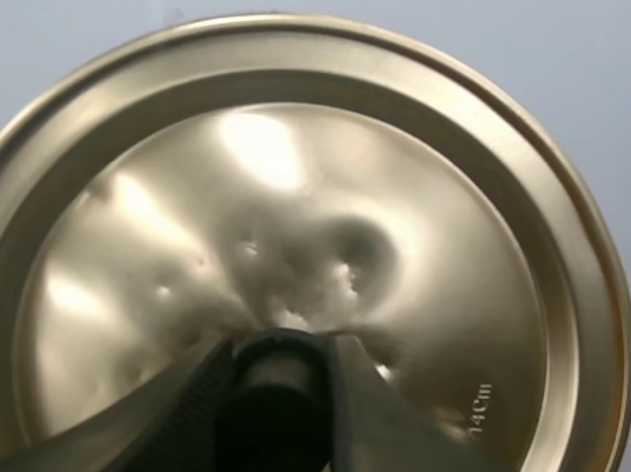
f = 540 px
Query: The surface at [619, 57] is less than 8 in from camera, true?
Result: Nope.
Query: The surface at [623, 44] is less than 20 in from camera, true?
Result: Yep.
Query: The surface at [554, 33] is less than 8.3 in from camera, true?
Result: Nope.
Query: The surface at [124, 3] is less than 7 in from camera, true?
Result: Nope.
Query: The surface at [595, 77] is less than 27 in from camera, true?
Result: Yep.
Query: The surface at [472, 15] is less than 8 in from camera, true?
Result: Nope.
